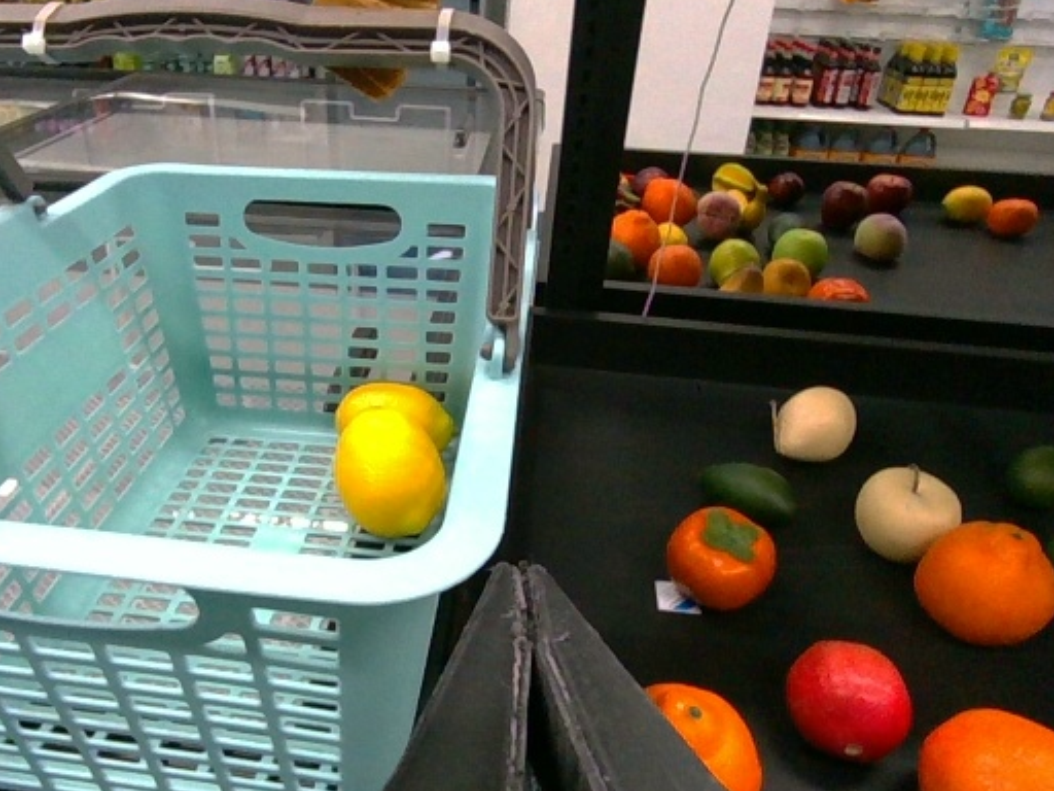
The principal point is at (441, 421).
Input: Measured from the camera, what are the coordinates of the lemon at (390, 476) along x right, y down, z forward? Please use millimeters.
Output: -29, 33, 465
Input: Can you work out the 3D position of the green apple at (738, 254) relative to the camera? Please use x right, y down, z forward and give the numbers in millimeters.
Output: 443, -244, 1218
